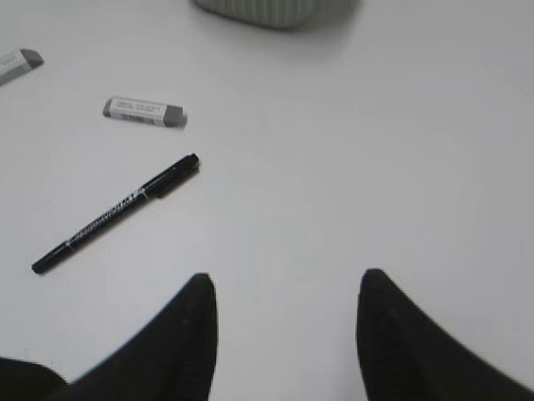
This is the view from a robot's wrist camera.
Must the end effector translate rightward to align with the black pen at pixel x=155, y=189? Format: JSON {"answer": false}
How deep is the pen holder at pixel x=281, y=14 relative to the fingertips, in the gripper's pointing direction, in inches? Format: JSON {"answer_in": 13.3}
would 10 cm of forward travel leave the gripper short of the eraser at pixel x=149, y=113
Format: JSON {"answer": true}
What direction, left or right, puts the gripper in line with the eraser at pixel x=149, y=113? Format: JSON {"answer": "left"}
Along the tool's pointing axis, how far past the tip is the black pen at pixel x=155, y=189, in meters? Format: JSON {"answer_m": 0.227}
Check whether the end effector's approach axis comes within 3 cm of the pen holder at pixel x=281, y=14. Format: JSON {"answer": false}
